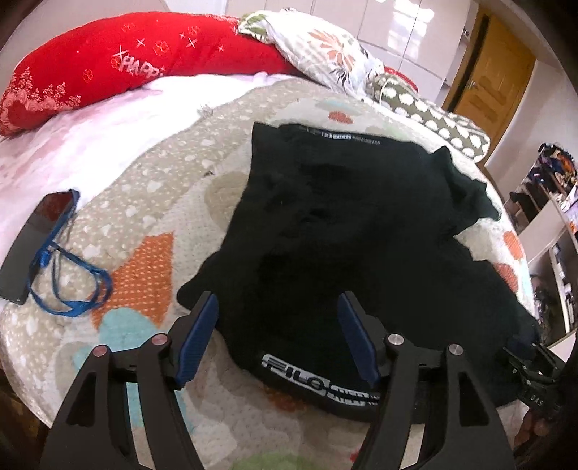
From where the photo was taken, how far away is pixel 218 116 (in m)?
0.301

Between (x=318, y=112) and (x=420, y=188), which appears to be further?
(x=318, y=112)

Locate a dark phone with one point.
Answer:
(33, 239)

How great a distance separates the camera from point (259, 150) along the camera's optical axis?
24.6cm

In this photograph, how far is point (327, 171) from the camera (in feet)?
0.752

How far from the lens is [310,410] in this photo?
4.26 inches

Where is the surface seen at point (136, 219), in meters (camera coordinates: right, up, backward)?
(-0.128, 0.016, -0.173)

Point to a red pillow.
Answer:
(126, 69)

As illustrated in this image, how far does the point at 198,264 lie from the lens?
16.0 cm

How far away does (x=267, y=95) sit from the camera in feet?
1.213

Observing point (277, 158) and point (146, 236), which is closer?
point (146, 236)

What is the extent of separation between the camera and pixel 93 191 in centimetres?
18.6

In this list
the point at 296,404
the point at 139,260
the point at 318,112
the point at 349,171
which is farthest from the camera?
the point at 318,112

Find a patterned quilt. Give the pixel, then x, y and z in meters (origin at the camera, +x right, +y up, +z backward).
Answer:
(152,203), at (-0.119, 0.032, -0.186)

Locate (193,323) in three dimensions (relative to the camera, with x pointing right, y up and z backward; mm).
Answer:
(-36, -36, -84)

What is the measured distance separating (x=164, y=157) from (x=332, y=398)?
0.914 feet

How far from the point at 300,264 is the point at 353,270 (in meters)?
0.043

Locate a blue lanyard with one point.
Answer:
(76,309)

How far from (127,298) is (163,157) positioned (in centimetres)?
17.1

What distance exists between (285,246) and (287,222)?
24 millimetres

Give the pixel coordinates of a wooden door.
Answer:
(488, 83)

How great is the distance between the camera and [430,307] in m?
0.154
